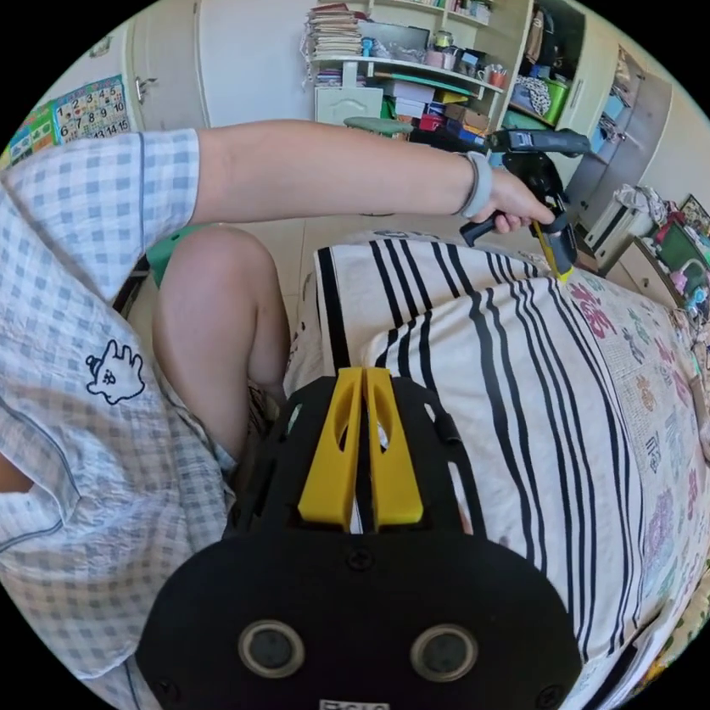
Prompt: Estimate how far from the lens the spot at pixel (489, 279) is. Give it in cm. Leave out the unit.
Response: 28.3

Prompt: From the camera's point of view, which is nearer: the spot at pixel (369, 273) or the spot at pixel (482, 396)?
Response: spot at pixel (482, 396)

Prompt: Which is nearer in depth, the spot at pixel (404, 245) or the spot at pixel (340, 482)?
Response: spot at pixel (340, 482)

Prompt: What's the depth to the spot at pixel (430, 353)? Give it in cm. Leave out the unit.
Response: 21.2

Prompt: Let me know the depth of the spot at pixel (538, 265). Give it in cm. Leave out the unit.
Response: 31.7

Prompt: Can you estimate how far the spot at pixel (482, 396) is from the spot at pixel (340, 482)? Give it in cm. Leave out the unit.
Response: 18.2

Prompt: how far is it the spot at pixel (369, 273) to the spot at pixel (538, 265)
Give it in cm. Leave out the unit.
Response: 30.2

